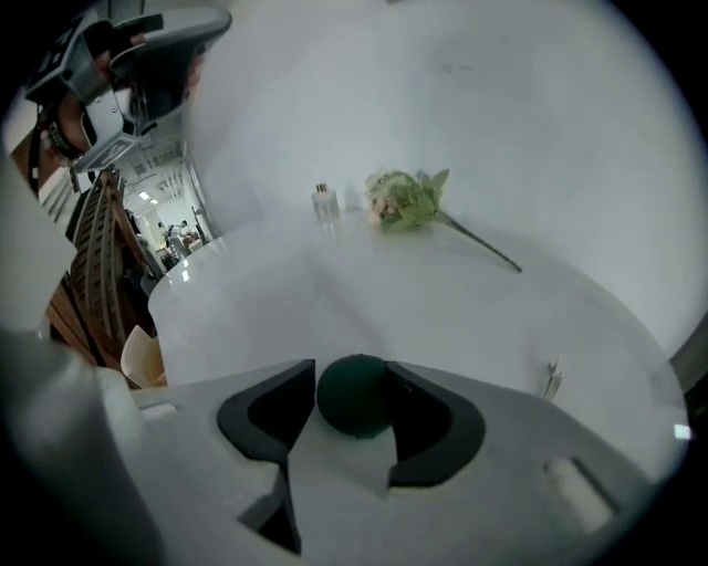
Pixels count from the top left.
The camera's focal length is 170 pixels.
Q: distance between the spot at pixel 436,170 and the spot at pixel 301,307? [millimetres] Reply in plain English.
In the real scene, the spot at pixel 436,170 and the spot at pixel 301,307 are separated by 381 mm, point to point.
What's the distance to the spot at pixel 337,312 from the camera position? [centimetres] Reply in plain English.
In this image, the depth of the spot at pixel 337,312 is roughly 16.9 cm.
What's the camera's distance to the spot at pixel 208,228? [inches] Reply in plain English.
From where the picture was taken, the spot at pixel 208,228 is about 119.5 in away.
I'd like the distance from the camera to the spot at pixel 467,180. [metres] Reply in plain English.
From the lens, the spot at pixel 467,180 is about 0.268 m away.
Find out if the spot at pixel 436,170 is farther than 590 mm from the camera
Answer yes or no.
No.
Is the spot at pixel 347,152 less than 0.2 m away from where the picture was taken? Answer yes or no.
No.
